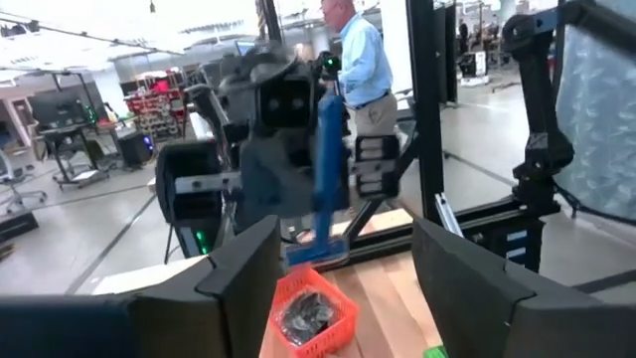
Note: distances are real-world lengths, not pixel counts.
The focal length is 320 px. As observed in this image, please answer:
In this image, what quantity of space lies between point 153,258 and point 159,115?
2.695 meters

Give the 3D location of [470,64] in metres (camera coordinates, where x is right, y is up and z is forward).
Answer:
(2.259, 1.772, 4.799)

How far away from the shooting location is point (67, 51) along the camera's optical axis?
4273mm

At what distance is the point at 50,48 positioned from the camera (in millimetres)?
4232

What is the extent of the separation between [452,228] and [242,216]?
0.519 meters

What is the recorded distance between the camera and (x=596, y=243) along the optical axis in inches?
79.53

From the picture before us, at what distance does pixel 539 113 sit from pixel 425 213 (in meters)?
0.292

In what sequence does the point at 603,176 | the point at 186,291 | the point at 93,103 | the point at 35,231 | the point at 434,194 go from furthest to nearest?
the point at 93,103 → the point at 35,231 → the point at 603,176 → the point at 434,194 → the point at 186,291

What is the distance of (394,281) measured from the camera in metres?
0.600

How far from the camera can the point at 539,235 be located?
735mm

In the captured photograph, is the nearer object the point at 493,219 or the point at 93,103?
the point at 493,219

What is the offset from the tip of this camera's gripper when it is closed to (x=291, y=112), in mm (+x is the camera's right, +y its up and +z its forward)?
(-32, 72, 136)

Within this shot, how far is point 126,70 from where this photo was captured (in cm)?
443.4

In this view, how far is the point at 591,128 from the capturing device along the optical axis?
212.7 centimetres

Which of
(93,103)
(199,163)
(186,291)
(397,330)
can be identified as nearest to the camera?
(186,291)

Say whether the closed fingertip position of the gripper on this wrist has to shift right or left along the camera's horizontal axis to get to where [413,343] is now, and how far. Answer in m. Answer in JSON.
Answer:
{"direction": "right", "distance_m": 0.127}

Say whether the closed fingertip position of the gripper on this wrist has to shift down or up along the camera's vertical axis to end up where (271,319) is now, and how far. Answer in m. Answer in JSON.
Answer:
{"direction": "down", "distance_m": 0.199}

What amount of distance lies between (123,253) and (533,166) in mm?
3154

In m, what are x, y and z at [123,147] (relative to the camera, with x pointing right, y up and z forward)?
(-2.848, 0.502, 4.638)

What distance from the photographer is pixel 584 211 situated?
2.300 metres

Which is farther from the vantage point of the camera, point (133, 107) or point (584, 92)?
point (133, 107)

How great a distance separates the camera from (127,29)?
4277 millimetres

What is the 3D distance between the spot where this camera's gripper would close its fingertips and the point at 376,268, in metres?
0.568

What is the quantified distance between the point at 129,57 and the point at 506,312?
537.5 cm

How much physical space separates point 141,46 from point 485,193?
4.635m

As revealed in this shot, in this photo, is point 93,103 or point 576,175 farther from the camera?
point 93,103

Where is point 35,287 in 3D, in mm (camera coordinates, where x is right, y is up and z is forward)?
(-2256, -836, 2525)
